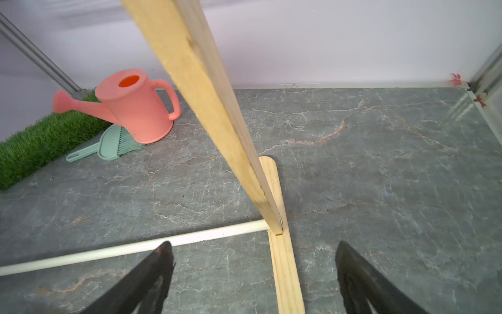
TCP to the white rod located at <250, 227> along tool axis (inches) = 4.8
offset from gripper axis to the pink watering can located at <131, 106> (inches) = 9.1 to the left, then 0.5 up
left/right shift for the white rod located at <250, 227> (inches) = 0.2 to the left
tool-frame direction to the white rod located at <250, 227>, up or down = down
